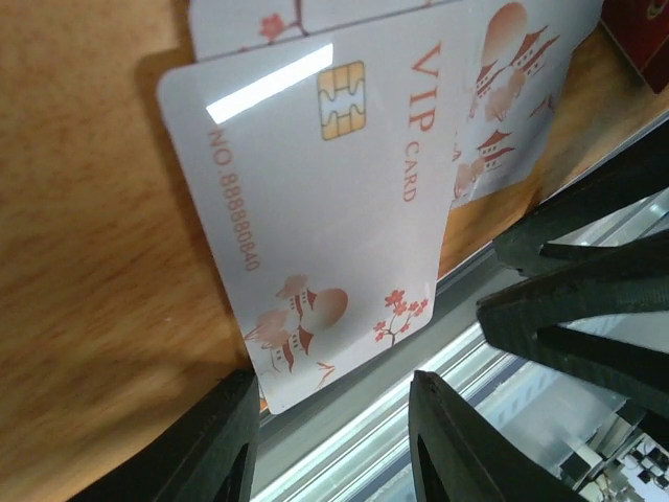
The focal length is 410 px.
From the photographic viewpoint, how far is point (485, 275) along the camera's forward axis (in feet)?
0.530

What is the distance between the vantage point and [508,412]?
0.228 m

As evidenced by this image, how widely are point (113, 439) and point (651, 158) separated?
0.480 ft

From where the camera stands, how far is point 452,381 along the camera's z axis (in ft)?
0.542

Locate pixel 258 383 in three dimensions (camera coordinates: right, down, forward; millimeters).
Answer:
(-17, 32, 97)

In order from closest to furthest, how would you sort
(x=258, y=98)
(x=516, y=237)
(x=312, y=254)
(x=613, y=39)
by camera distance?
(x=258, y=98) → (x=312, y=254) → (x=613, y=39) → (x=516, y=237)

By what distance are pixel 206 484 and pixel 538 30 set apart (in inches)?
4.18

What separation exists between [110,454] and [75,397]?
2.1 cm

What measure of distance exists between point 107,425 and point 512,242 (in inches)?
4.92

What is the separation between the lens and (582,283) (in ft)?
0.291

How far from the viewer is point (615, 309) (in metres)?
0.087

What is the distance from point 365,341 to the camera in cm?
11.2

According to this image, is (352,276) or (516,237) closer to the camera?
(352,276)

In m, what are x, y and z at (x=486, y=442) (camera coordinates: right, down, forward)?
(0.024, 0.030, 0.061)

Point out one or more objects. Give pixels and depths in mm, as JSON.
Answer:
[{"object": "white VIP card", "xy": [314, 209], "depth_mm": 76}, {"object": "metal rail", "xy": [345, 459], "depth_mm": 150}]

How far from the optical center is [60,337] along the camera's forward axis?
0.065 m

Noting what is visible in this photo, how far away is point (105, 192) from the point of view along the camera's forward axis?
0.057 metres

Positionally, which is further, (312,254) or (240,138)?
(312,254)
